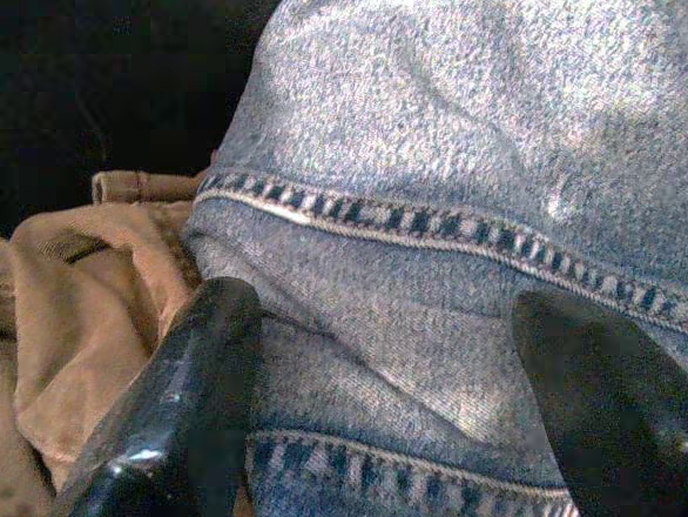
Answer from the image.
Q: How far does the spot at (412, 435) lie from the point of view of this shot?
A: 96 millimeters
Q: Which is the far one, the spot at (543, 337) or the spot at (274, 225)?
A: the spot at (274, 225)
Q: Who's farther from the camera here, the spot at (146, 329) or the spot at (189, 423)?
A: the spot at (146, 329)
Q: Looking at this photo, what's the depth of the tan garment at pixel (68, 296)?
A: 103 millimeters
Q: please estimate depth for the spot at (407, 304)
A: 102 millimeters
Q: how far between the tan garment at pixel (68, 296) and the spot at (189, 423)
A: 60 millimeters
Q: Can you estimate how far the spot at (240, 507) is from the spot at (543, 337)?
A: 66 millimeters
